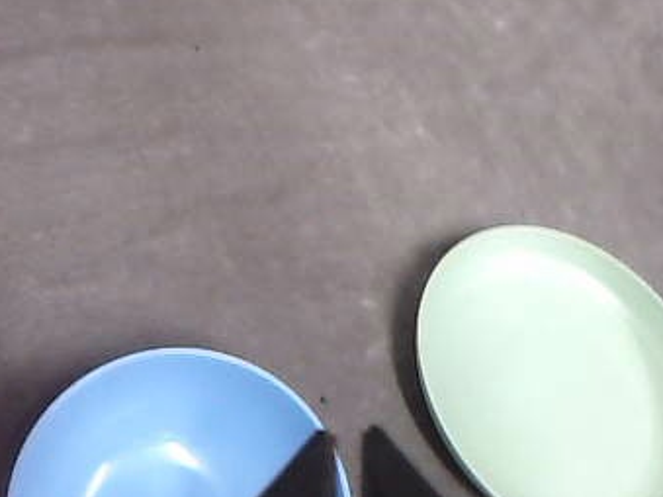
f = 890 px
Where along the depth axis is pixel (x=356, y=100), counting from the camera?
approximately 23.3 in
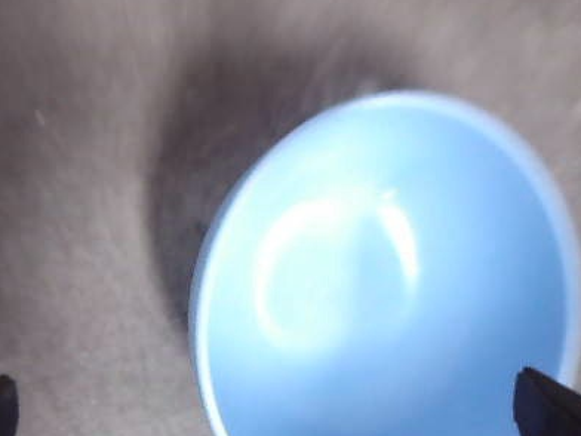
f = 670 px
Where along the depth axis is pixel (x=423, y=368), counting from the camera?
approximately 10.1 in
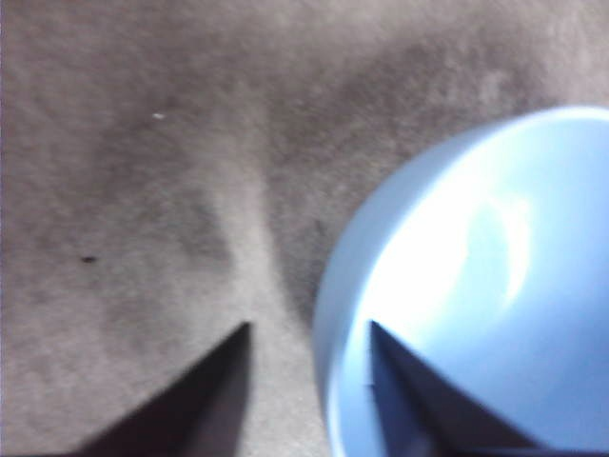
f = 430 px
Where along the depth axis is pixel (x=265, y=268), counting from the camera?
approximately 5.9 in
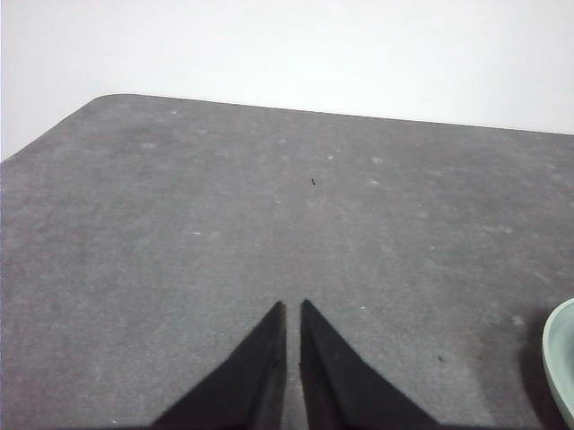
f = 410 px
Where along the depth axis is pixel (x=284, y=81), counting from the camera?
approximately 27.2 in
